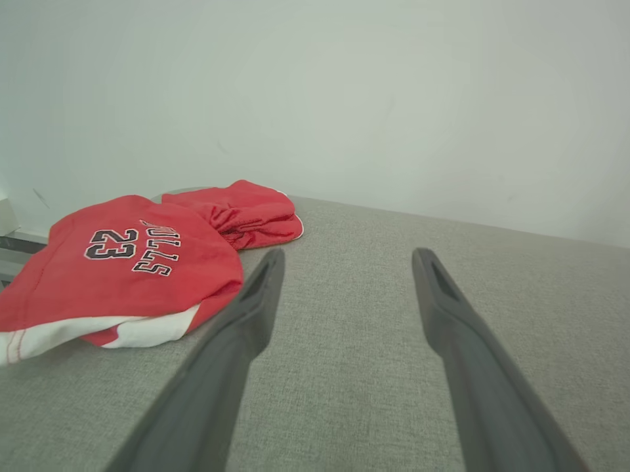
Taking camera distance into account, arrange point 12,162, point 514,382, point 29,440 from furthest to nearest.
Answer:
1. point 12,162
2. point 29,440
3. point 514,382

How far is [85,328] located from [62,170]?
0.698 metres

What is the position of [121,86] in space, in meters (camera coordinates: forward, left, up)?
(0.630, 0.367, 0.283)

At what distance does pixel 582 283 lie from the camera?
1.017 feet

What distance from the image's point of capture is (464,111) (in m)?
0.534

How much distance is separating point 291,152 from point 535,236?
0.443 m

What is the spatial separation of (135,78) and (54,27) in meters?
0.173

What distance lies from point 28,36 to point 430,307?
0.881 m

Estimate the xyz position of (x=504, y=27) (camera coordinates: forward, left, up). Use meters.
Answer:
(0.475, -0.300, 0.334)

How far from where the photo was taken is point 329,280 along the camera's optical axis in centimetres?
29.1

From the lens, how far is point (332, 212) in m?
0.435

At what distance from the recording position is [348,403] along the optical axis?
193 millimetres

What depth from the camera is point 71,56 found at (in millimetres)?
623

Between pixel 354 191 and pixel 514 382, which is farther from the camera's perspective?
pixel 354 191

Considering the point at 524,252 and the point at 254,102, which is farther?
the point at 254,102

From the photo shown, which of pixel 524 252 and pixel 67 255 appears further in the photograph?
pixel 524 252

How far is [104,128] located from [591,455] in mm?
856

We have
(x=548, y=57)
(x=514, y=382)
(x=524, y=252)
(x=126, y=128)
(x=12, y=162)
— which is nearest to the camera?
(x=514, y=382)

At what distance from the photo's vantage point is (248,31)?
1.804 feet

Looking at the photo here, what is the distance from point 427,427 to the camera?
180 mm

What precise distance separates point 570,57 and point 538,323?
0.482 metres

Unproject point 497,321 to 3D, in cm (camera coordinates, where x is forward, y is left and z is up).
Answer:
(25.2, -15.7, -7.4)

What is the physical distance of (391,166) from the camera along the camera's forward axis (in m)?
0.597
